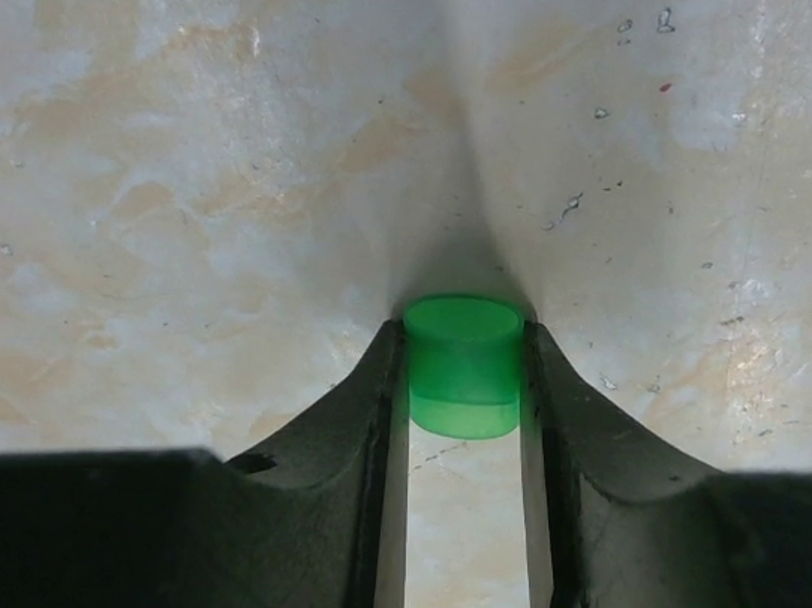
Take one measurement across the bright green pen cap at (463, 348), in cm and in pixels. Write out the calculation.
True span ≈ 3.2 cm
Opposite edges: (463, 294), (463, 439)
Span in the image = 439 - 294 = 145 px
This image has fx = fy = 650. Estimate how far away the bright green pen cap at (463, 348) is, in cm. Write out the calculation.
Depth = focal length · true span / span in the image = 650 · 3.2 / 145 = 14.3 cm
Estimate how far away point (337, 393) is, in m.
0.100
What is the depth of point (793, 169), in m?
0.125
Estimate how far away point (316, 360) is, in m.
0.158
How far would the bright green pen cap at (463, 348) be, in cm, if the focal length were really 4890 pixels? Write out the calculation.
Depth = focal length · true span / span in the image = 4890 · 3.2 / 145 = 107.9 cm
